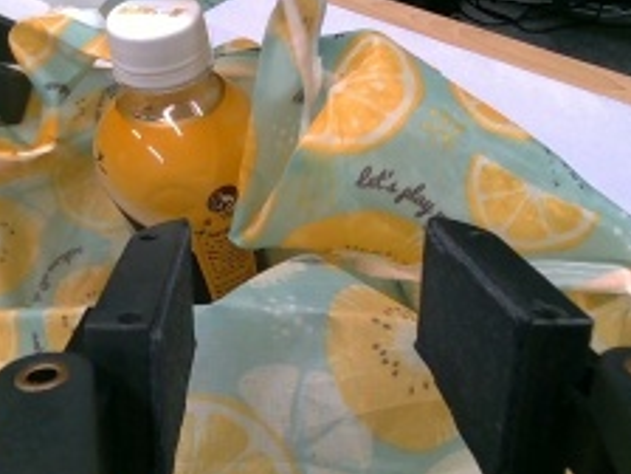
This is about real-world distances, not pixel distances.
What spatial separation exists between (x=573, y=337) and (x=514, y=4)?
204.2 centimetres

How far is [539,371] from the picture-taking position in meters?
0.073

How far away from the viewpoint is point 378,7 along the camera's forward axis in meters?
0.549

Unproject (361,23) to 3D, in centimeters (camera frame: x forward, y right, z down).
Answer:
(50.7, 3.7, -17.6)

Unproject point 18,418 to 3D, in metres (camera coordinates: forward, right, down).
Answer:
(0.058, -0.029, 0.018)

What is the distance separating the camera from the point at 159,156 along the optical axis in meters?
0.189

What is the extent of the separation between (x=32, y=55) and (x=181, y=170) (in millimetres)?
81

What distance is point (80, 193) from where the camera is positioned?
0.241 m

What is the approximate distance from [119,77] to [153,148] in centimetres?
2.4

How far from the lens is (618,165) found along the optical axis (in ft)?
1.244

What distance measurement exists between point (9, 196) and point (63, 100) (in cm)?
4.3

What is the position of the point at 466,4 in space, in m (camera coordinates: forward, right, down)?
(1.905, 0.456, -0.712)

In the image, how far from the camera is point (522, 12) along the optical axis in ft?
6.120

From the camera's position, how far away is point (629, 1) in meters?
1.843

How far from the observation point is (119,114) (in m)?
0.194

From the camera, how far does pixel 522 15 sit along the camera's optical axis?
184.8cm

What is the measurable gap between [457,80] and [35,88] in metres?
0.307
